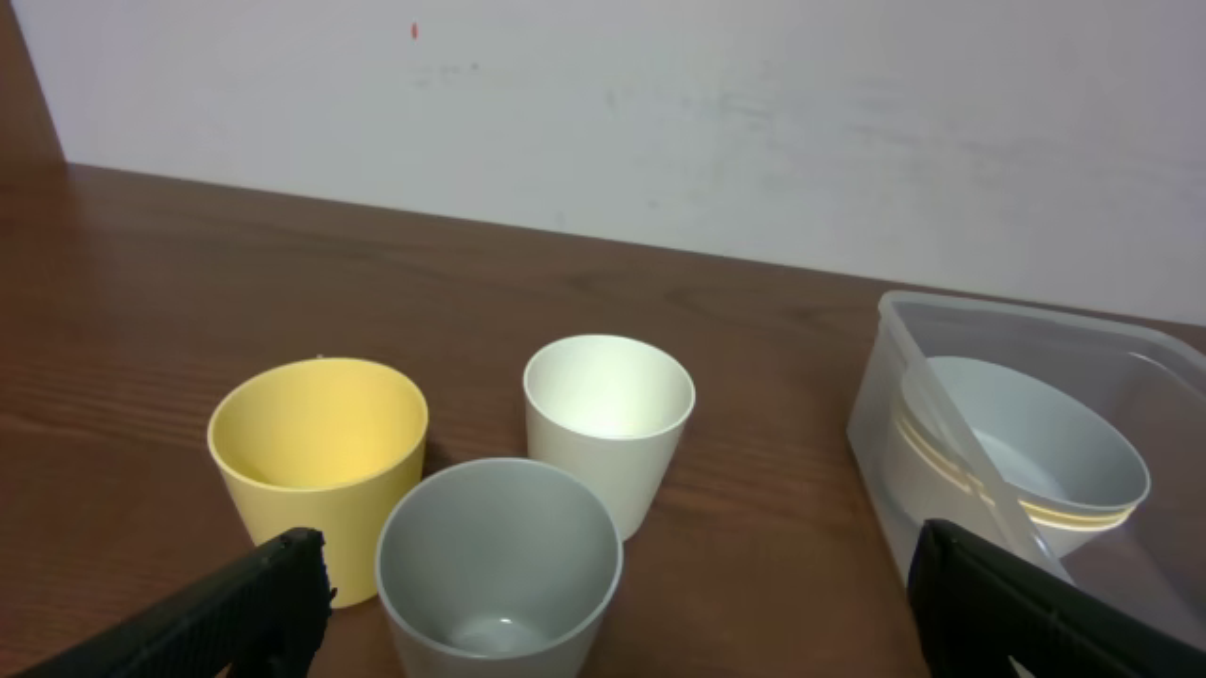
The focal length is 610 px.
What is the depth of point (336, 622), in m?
0.250
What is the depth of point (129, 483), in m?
0.293
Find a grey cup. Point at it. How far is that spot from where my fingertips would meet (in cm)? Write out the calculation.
Where the fingertips would meet: at (602, 557), depth ≈ 9.5 cm
Grey cup: at (502, 562), depth ≈ 24.4 cm
Forward = object depth - fingertip depth = 24.4 - 9.5 = 14.9 cm
Right of the fingertips ≈ -4.2 cm
Down from the fingertips ≈ 5.5 cm
Straight-line distance = sqrt(forward^2 + right^2 + down^2) = sqrt(14.9^2 + (-4.2)^2 + 5.5^2) = 16.4 cm
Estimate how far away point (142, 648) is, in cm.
6.2
